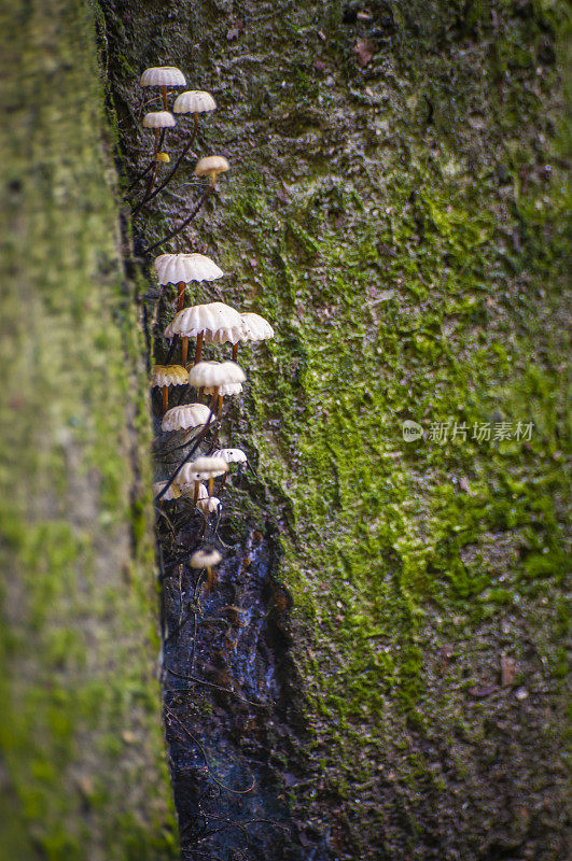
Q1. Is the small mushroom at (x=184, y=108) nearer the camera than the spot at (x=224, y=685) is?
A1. Yes

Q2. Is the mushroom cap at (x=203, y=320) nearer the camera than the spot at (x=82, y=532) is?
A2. No

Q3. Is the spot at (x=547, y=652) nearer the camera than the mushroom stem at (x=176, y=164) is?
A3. No

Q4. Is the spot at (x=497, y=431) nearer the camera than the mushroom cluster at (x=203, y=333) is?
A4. No

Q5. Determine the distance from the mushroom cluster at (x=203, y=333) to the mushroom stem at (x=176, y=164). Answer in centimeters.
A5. Somewhere around 3.8 centimeters.

